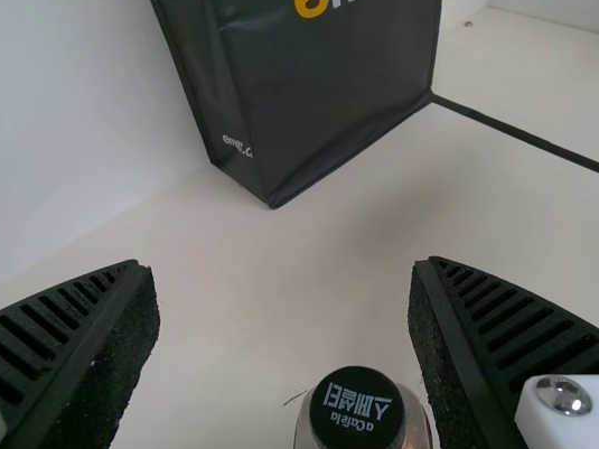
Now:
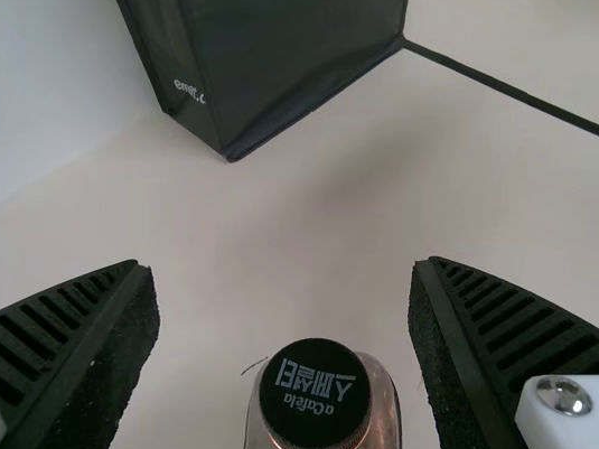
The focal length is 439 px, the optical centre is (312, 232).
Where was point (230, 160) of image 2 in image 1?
[272, 207]
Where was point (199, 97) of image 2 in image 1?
[245, 151]
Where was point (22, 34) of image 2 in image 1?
[98, 101]
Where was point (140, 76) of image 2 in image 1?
[192, 132]
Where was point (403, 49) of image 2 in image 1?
[431, 103]
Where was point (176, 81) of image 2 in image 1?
[224, 136]
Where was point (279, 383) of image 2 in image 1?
[326, 403]
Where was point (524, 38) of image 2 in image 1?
[547, 90]
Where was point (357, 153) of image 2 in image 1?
[389, 201]
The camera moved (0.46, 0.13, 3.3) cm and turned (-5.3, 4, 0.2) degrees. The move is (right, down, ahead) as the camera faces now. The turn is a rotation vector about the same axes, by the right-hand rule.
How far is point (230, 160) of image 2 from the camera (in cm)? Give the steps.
Match in image 1: (272, 207)
Lens distortion: small
Without the rotation = (272, 207) rotated by (5.3, -4, -0.2) degrees = (240, 166)
Parallax in x = 240 - 230 = 10 px
Pixels from centre = 240 - 312 = -72 px
Depth = (focal length * move right - pixels from centre * move ahead) / parallax = (439 * 0.46 - (-72) * 3.3) / 10 = (201.94 - (-237.6)) / 10 = 439.54 / 10 = 44.0 cm
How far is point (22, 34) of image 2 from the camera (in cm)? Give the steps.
Match in image 1: (98, 101)
Lens distortion: small
Without the rotation = (98, 101) rotated by (5.3, -4, -0.2) degrees = (50, 50)
Parallax in x = 50 - 22 = 28 px
Pixels from centre = 50 - 312 = -262 px
Depth = (focal length * move right - pixels from centre * move ahead) / parallax = (439 * 0.46 - (-262) * 3.3) / 28 = (201.94 - (-864.6)) / 28 = 1066.54 / 28 = 38.1 cm
